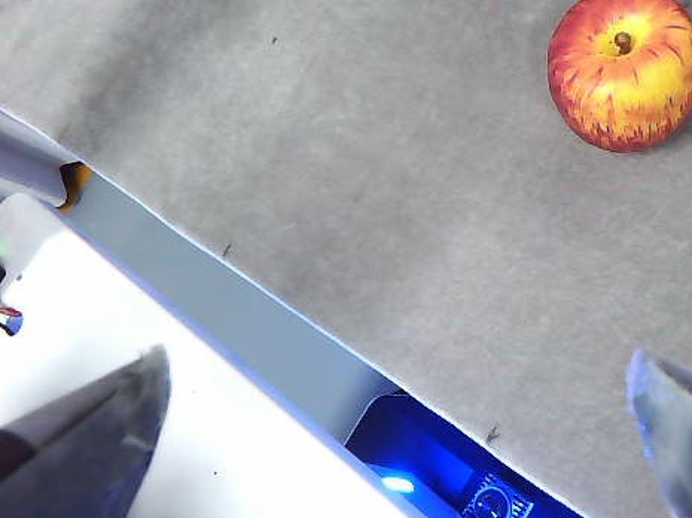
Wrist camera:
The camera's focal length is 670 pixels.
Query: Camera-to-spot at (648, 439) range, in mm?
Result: Approximately 122 millimetres
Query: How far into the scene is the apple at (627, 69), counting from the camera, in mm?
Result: Approximately 285 millimetres
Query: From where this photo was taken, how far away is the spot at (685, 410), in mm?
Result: Approximately 109 millimetres
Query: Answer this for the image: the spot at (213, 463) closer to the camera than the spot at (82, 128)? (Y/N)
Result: Y
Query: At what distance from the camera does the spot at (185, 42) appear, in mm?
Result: Approximately 540 millimetres
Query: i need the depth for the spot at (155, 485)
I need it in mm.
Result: Approximately 433 millimetres
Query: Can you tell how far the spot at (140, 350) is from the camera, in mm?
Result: Approximately 472 millimetres
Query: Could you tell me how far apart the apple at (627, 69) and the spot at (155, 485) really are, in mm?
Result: Approximately 361 millimetres
